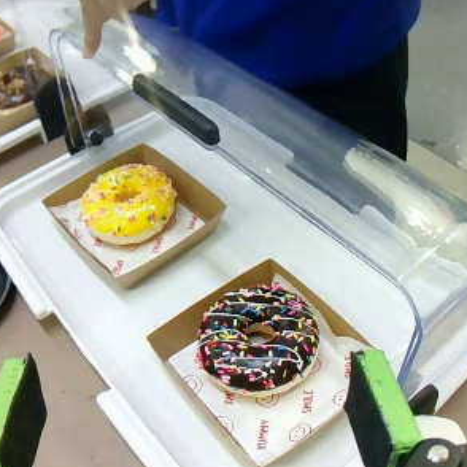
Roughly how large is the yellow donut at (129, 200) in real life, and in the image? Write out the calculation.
Actual size ≈ 9.0 cm
Edge pixels: (88, 225), (171, 184)
Apparent size = √((171 − 88)² + (225 − 184)²) = 93 px
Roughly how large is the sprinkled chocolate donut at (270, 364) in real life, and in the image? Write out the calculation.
Actual size ≈ 9.1 cm
Edge pixels: (199, 339), (318, 339)
Apparent size = 318 − 199 = 119 px
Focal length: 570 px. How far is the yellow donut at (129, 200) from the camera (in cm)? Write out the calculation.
Distance = focal length × actual size / apparent size = 570 × 9.0 / 93 = 55.2 cm
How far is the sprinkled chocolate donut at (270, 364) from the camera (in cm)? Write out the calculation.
Distance = focal length × actual size / apparent size = 570 × 9.1 / 119 = 43.6 cm
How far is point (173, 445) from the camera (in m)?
0.401
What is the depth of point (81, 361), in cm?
46.4
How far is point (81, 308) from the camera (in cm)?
50.0
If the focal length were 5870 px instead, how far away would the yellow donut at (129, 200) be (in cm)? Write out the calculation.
Distance = focal length × actual size / apparent size = 5870 × 9.0 / 93 = 568.1 cm
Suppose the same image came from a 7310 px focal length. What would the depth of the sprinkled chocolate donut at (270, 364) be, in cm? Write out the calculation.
Distance = focal length × actual size / apparent size = 7310 × 9.1 / 119 = 559.0 cm
